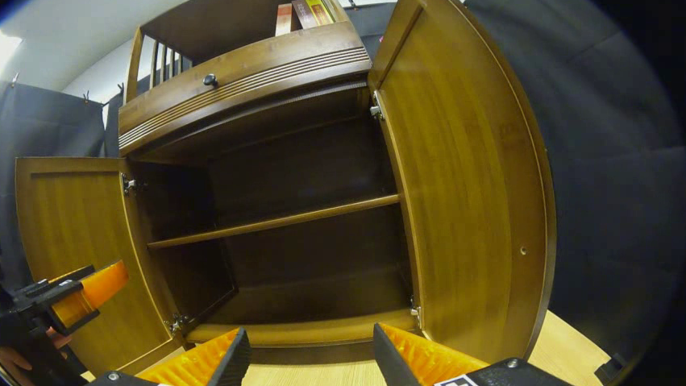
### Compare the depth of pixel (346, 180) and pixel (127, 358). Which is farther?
pixel (346, 180)

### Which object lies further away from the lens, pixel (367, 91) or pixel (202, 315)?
pixel (202, 315)

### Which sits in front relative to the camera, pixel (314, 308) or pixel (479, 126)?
pixel (479, 126)

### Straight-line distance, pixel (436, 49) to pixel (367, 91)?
29.5 cm

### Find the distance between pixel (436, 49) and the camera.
16.1 cm

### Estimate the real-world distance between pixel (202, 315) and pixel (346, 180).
61.5 cm

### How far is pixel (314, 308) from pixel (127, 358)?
49.0 cm

